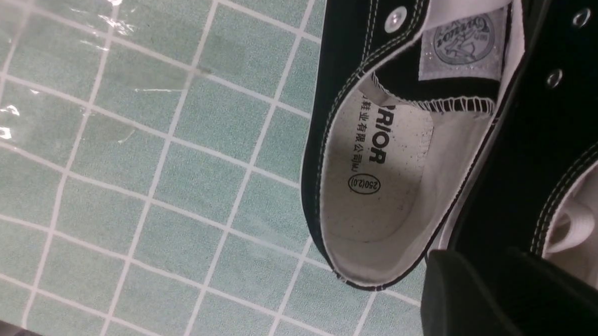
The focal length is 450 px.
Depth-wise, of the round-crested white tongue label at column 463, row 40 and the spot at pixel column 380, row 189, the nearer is the round-crested white tongue label at column 463, row 40.
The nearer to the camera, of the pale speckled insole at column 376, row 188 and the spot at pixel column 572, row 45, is the spot at pixel column 572, row 45.
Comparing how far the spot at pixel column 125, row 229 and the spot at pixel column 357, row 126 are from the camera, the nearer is the spot at pixel column 357, row 126.
